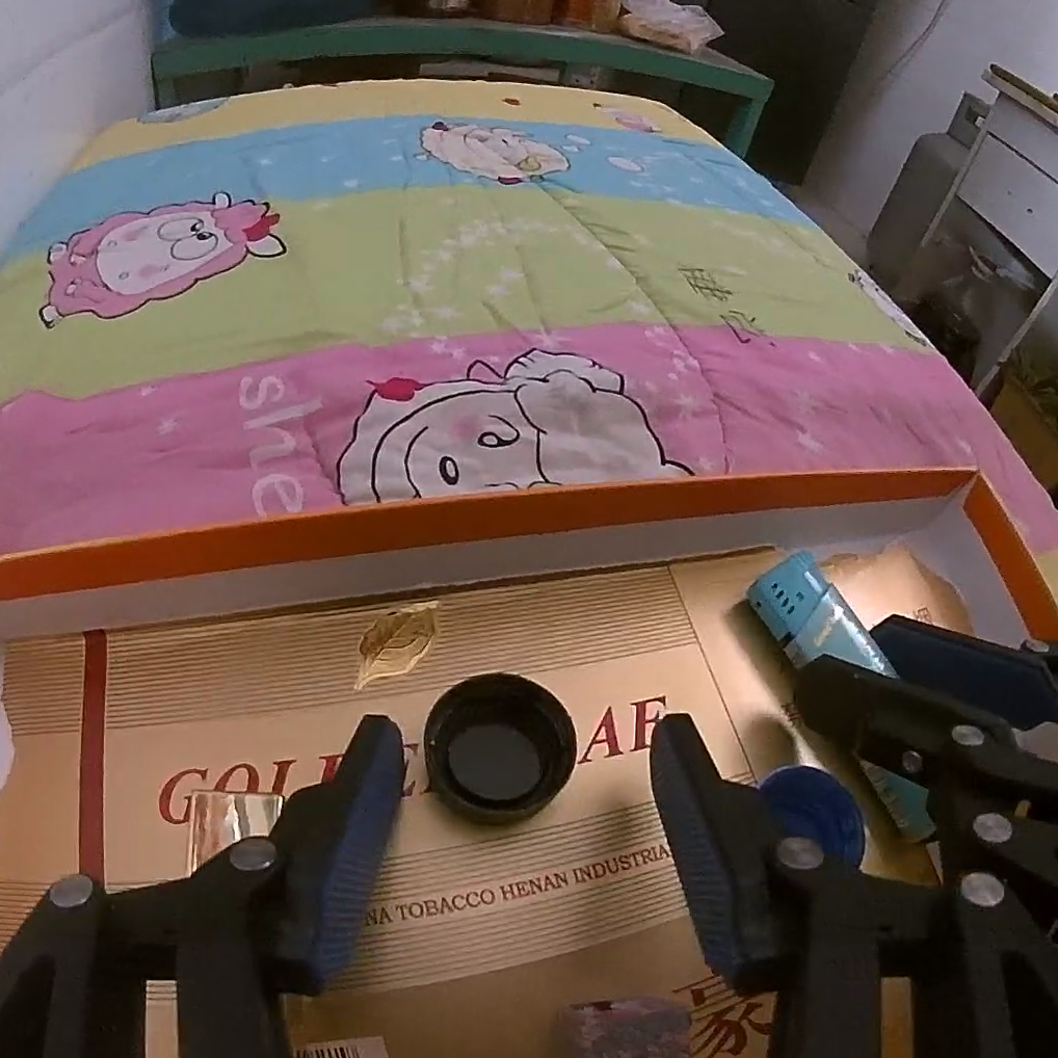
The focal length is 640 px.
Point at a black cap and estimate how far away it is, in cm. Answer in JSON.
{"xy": [503, 751], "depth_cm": 12.6}
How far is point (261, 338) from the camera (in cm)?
19.4
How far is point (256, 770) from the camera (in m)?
0.118
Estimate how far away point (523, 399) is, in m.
0.190
